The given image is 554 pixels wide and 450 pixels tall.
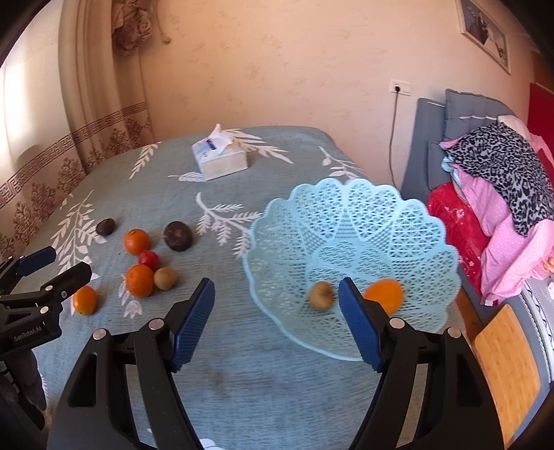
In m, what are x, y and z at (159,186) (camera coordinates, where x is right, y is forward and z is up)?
(-0.239, 0.390, 0.084)

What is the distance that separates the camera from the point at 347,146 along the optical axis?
1.22 metres

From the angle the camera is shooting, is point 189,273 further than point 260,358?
Yes

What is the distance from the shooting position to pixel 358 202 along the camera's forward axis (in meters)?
0.26

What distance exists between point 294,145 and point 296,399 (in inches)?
19.66

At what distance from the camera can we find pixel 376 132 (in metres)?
1.17

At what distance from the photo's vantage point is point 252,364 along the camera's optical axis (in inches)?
6.27

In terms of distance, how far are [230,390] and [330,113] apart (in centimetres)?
128.9

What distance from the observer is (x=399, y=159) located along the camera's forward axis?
4.261 ft

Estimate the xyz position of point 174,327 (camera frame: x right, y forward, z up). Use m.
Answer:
(-0.039, 0.071, -0.040)

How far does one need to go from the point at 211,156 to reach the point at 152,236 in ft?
0.60

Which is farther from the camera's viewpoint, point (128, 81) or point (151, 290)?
point (128, 81)

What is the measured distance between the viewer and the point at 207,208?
32.8cm

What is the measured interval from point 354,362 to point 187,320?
15.3cm

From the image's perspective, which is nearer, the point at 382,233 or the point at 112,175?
the point at 382,233

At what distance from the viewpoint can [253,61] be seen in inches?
33.87

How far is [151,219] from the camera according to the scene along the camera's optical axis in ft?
1.04

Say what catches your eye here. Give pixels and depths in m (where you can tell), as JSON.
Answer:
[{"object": "wooden stool", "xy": [507, 367]}, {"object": "pale blue lattice basket", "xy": [350, 222], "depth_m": 0.263}, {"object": "kiwi", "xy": [321, 295], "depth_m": 0.187}]
